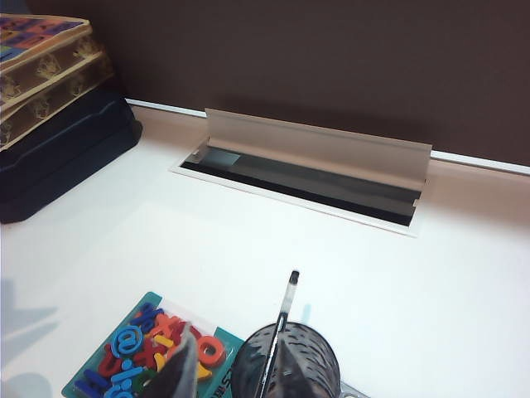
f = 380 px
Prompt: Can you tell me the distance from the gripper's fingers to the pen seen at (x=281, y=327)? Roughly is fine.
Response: 194 millimetres

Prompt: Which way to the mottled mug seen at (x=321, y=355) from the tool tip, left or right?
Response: Right

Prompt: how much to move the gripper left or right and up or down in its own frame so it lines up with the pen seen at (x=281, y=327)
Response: 15 millimetres to the right / 147 millimetres down

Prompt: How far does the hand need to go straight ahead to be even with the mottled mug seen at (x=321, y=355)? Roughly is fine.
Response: 109 millimetres

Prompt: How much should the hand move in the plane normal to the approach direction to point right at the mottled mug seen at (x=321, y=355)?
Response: 44 millimetres to the right / 154 millimetres down

